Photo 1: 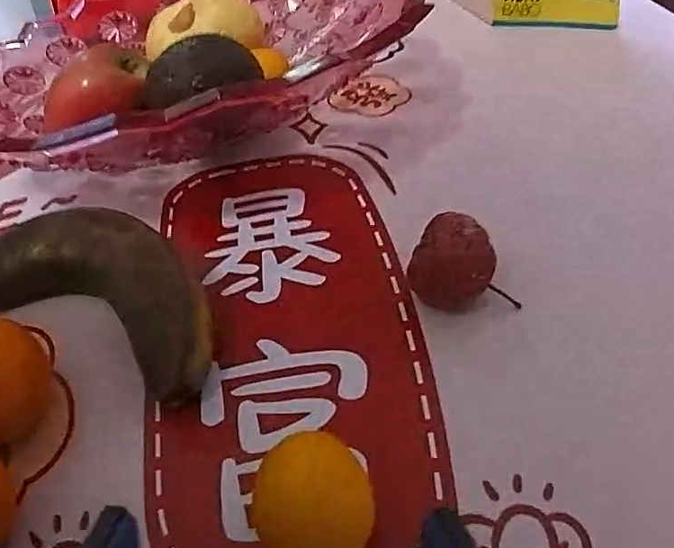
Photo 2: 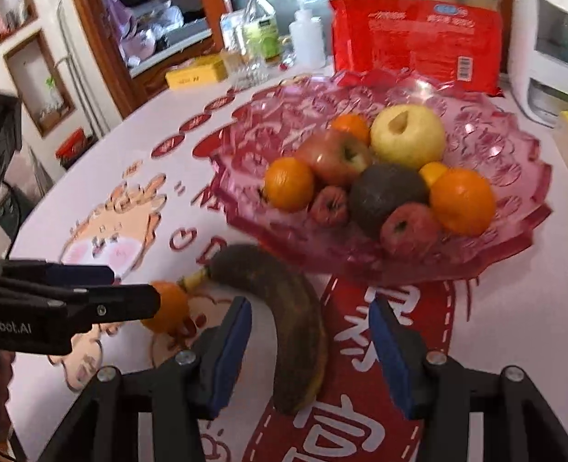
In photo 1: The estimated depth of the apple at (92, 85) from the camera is 9 in.
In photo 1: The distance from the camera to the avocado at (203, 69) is 9 in.
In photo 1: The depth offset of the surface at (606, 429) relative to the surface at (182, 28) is -6 in.
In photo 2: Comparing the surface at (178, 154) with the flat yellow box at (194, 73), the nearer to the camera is the surface at (178, 154).
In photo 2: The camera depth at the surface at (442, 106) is 10 in.
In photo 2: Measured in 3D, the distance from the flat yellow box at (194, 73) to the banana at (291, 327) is 25 in.
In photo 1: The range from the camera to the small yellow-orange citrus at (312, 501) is 5 in.
